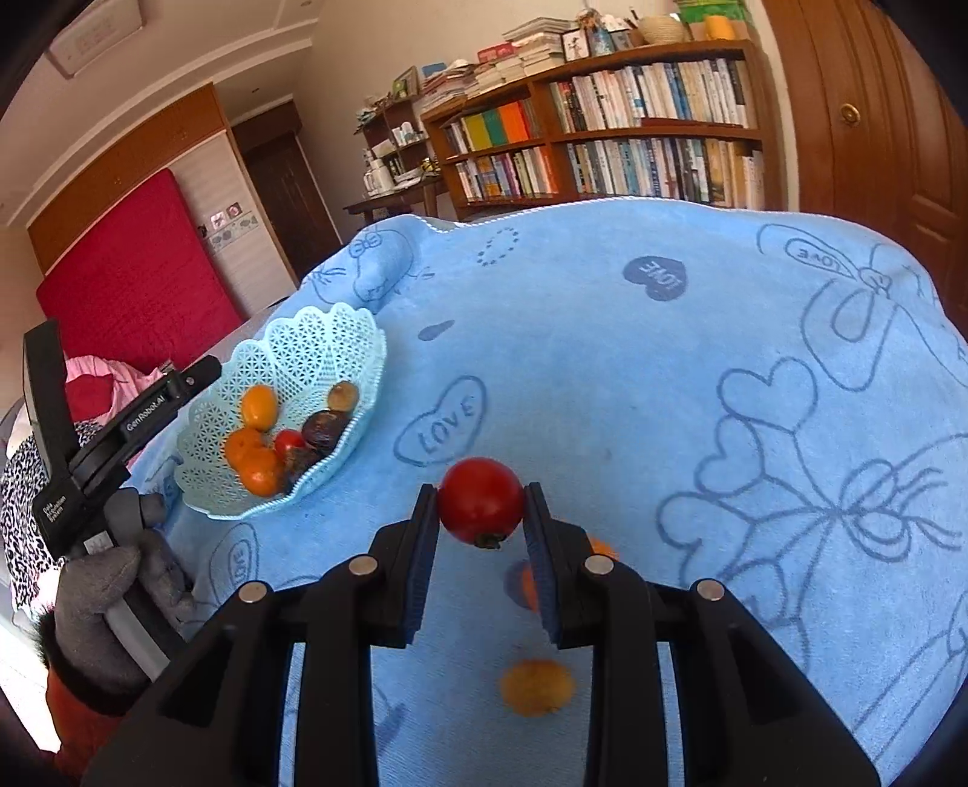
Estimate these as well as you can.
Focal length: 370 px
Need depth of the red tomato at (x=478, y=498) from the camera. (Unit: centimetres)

11.1 cm

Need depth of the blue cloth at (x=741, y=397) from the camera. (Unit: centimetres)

18.8 cm

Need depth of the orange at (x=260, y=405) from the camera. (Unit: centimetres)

29.4 cm

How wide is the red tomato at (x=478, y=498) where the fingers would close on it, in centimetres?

2.8 cm

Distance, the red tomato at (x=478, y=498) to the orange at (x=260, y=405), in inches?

10.6 in

